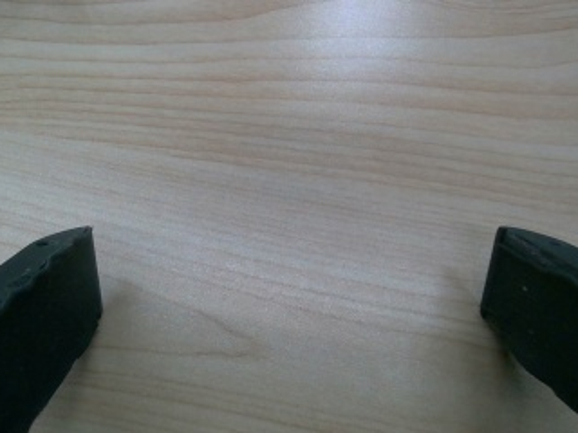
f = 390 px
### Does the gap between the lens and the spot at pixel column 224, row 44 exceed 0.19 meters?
no

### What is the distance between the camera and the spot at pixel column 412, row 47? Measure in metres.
0.143

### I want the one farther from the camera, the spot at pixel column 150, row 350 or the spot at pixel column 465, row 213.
spot at pixel column 465, row 213

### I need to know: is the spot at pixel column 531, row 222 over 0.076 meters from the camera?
yes

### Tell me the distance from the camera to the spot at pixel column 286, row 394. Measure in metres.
0.089

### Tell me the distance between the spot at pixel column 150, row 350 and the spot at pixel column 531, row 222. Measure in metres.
0.107

